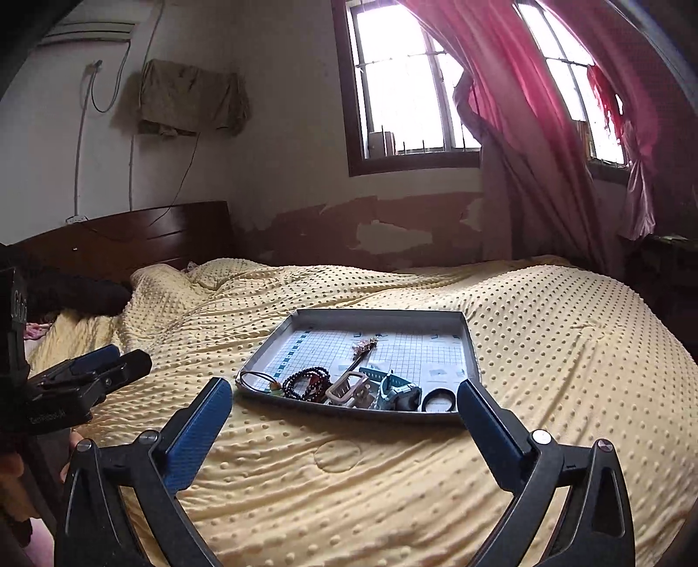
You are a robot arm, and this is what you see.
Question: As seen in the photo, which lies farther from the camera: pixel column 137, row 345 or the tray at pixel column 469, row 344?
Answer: Pixel column 137, row 345

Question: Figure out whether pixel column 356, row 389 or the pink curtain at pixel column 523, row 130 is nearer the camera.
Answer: Pixel column 356, row 389

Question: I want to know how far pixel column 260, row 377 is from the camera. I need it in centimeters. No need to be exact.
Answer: 42 centimeters

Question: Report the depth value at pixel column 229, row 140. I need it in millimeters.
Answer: 1447 millimeters

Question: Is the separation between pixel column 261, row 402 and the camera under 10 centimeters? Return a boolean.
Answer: False

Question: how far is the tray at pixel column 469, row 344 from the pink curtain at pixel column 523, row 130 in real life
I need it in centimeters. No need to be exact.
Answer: 101 centimeters

